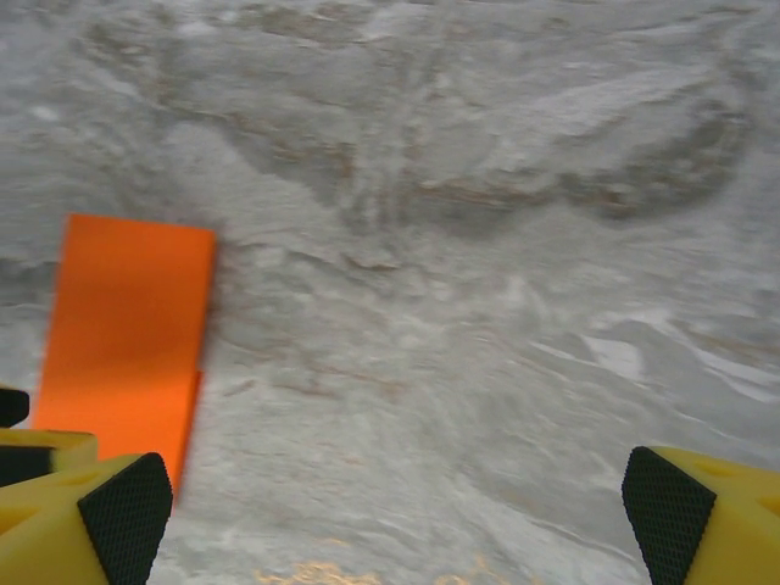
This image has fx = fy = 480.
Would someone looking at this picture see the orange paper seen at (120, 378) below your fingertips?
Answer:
No.
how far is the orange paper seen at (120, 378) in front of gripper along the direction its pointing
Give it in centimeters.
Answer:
20 cm.
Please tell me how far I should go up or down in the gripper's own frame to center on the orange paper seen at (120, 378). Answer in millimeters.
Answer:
Down: 117 mm.
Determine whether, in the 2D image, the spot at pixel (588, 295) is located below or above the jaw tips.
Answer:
Above.
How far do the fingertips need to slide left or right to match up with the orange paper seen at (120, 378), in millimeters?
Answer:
Left: 185 mm.
